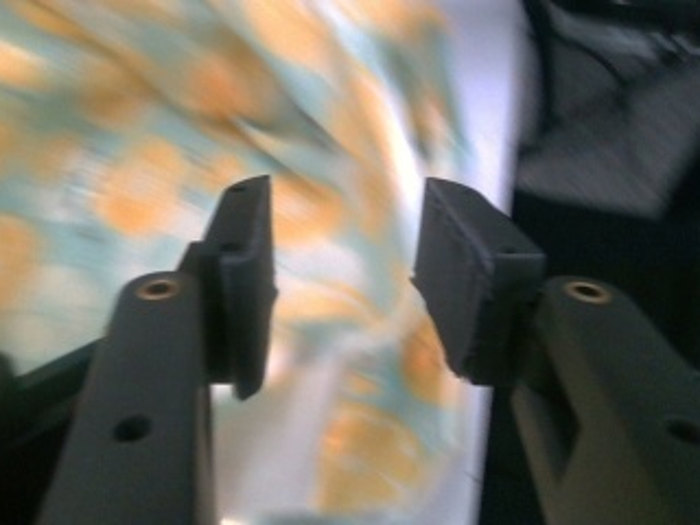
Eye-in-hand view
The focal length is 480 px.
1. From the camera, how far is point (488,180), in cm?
I'd say 24.4 cm.
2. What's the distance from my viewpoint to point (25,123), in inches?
It's 8.7 in away.
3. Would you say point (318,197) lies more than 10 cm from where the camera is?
Yep
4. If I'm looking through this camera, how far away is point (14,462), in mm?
About 57 mm from the camera.
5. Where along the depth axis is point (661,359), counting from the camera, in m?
0.070 m from the camera.
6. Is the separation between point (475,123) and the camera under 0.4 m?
Yep
